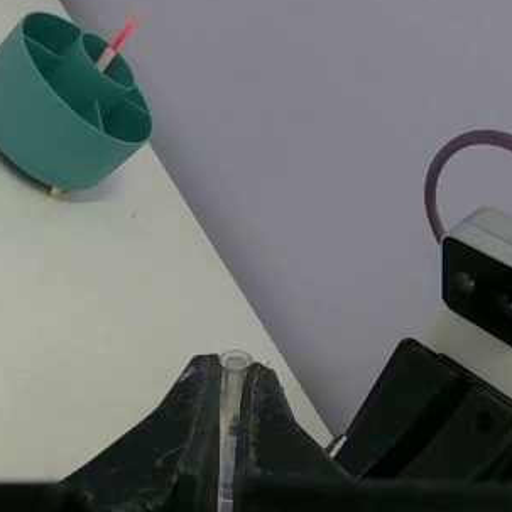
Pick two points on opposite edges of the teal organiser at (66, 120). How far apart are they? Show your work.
True span ≈ 11.0 cm
Opposite edges: (10, 161), (95, 67)
Span in the image = √((95 - 10)² + (161 - 67)²) = 127 px
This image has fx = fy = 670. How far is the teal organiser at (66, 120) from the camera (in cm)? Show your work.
Distance = focal length × true span / span in the image = 670 × 11.0 / 127 = 58.0 cm
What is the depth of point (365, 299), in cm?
79.2
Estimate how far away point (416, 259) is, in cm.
75.9
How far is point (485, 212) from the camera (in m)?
0.248
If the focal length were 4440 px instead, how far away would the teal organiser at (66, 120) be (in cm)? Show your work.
Distance = focal length × true span / span in the image = 4440 × 11.0 / 127 = 384.6 cm
